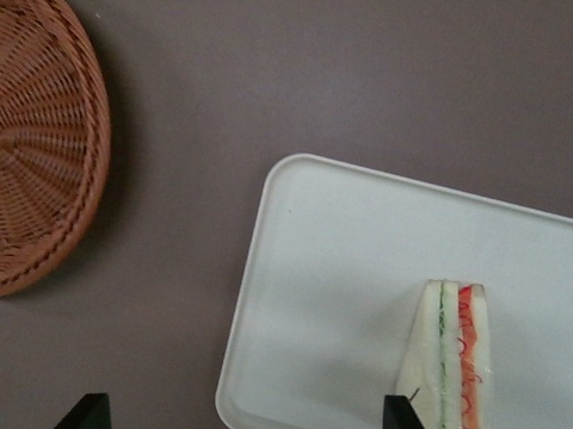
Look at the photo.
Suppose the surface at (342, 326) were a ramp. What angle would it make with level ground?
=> 0 degrees.
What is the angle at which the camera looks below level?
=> 82 degrees.
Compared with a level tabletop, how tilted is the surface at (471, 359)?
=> 46 degrees.
